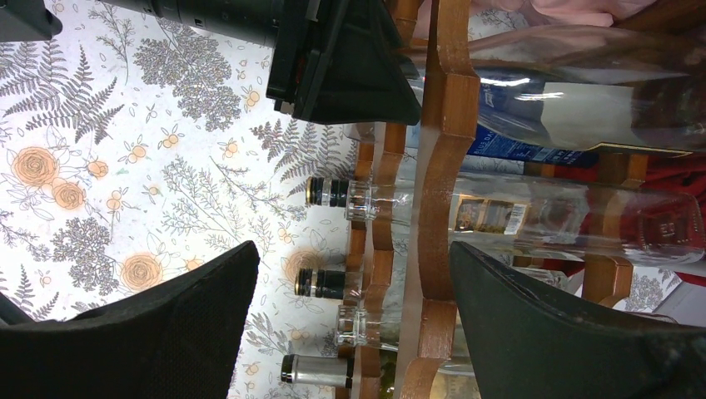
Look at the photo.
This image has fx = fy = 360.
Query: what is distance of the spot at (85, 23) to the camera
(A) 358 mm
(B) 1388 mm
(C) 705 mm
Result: A
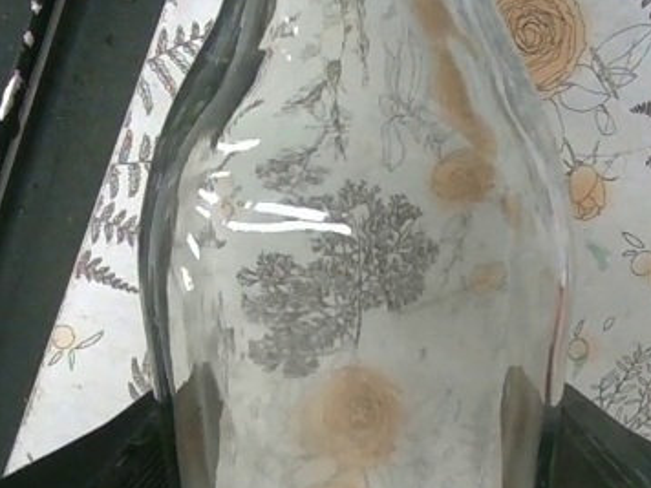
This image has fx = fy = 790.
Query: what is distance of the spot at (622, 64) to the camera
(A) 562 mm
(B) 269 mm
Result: B
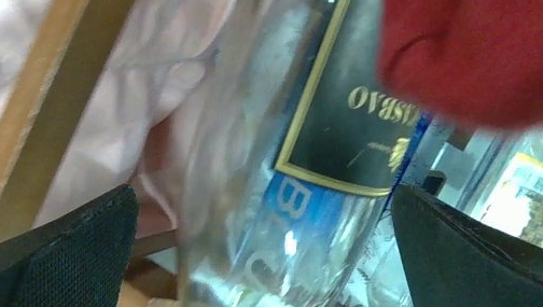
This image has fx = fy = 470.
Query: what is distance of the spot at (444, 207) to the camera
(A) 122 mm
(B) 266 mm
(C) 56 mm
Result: A
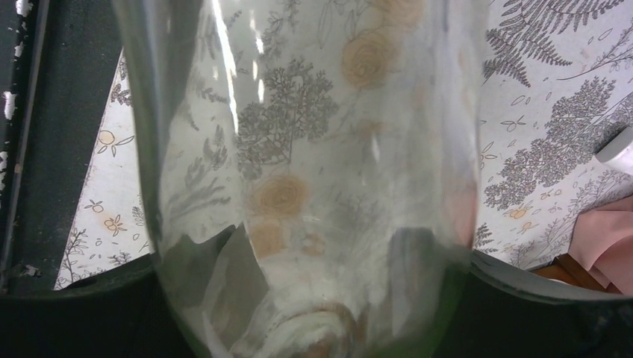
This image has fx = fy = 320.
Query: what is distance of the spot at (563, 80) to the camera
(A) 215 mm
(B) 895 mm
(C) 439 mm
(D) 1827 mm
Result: A
